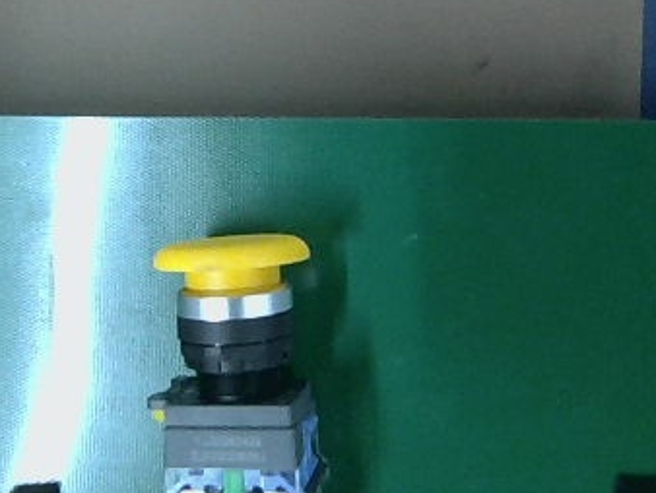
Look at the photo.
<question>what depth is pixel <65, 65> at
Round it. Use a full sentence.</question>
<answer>The estimated depth of pixel <65, 65> from the camera is 32 centimetres.</answer>
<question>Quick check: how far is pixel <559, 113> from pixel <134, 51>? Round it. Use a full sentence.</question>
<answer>Going straight from pixel <559, 113> to pixel <134, 51> covers 15 centimetres.</answer>
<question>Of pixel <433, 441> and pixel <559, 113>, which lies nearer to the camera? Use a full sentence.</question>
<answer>Comparing how far pixel <433, 441> and pixel <559, 113> are from the camera, the nearer is pixel <433, 441>.</answer>
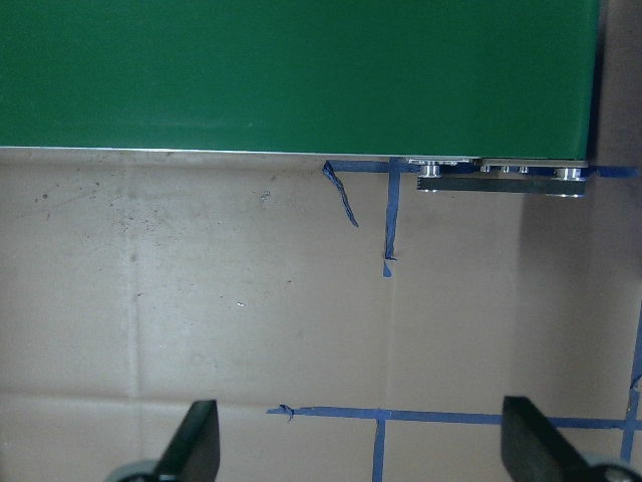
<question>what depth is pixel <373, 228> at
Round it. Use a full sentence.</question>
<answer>The estimated depth of pixel <373, 228> from the camera is 43 centimetres.</answer>
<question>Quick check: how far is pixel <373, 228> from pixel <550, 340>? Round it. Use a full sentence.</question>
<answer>Going straight from pixel <373, 228> to pixel <550, 340> covers 20 centimetres.</answer>
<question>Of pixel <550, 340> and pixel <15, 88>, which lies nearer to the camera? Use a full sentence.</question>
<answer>Comparing how far pixel <550, 340> and pixel <15, 88> are from the camera, the nearer is pixel <15, 88>.</answer>
